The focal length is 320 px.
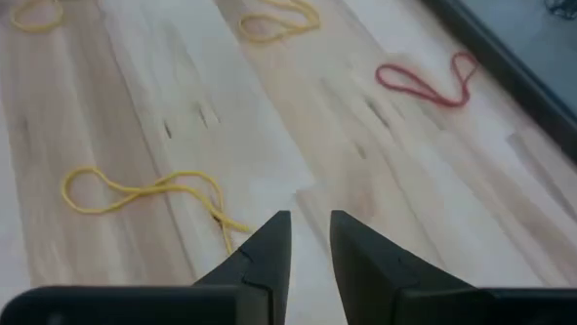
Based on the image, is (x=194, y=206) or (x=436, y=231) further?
(x=436, y=231)

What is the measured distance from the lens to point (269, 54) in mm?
279

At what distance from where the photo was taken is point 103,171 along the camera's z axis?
0.657ft

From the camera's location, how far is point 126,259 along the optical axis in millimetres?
178

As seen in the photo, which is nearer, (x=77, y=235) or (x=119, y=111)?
(x=77, y=235)

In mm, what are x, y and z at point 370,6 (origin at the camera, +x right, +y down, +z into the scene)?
(88, -167, 343)

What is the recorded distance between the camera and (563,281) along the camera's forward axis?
0.224 metres

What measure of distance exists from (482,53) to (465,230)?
19.9 centimetres

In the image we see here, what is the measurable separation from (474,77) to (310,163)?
0.205 meters

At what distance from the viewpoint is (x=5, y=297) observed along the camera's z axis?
6.23 inches

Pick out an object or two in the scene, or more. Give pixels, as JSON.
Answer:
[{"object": "yellow band", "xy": [153, 189]}]

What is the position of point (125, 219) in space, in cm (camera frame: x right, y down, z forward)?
(-9.9, 3.4, 18.9)

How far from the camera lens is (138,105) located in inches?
9.02

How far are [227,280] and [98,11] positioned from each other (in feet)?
0.978

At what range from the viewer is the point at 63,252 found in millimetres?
174

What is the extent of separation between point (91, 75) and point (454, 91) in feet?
1.020

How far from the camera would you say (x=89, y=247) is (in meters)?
0.177

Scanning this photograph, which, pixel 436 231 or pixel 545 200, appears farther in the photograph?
pixel 545 200
